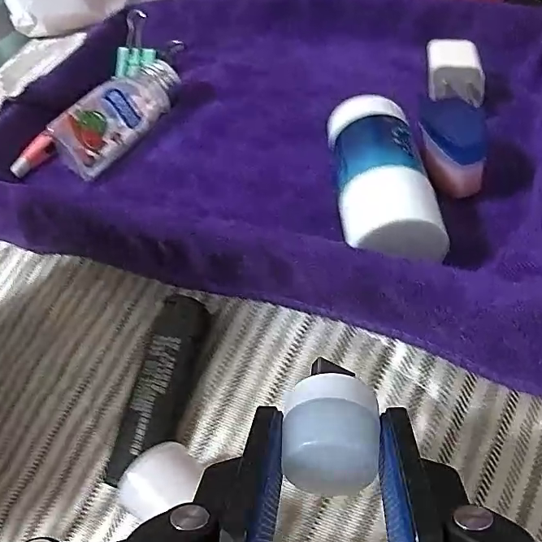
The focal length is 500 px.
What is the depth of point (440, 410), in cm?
16.4
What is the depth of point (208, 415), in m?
0.175
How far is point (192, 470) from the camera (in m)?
0.142
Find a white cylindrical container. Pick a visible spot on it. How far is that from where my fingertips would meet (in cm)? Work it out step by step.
Where the fingertips would meet: at (336, 432), depth ≈ 12.9 cm
White cylindrical container: at (386, 194), depth ≈ 17.0 cm
Forward = object depth − fingertip depth = 17.0 − 12.9 = 4.1 cm
Right of the fingertips ≈ 1.8 cm
Down from the fingertips ≈ -7.1 cm
Distance = √(forward² + right² + down²) = √(4.1² + 1.8² + (-7.1)²) = 8.4 cm
